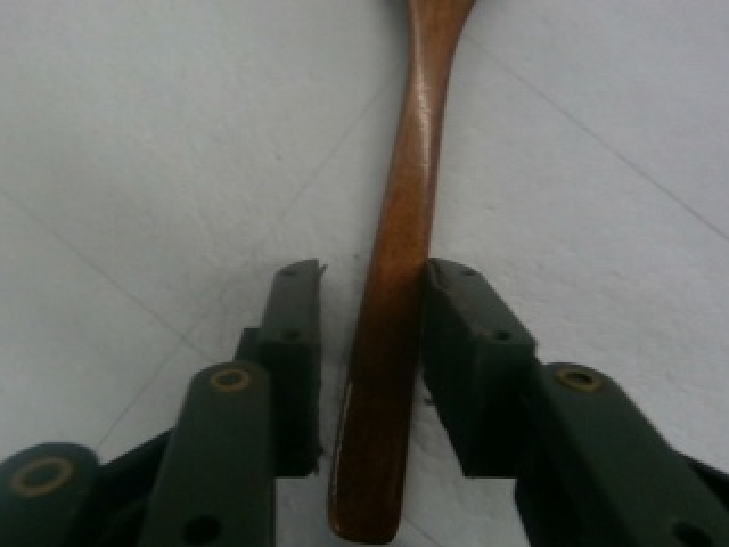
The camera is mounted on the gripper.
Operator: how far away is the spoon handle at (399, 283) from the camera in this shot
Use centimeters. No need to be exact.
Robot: 9 centimeters.
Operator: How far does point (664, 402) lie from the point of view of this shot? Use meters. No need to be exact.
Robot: 0.12 meters.
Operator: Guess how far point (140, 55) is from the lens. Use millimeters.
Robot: 108 millimeters.
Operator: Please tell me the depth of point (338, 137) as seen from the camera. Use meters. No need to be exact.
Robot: 0.11 meters.
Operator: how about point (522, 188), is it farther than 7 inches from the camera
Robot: No.
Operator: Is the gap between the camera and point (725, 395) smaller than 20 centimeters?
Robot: Yes.
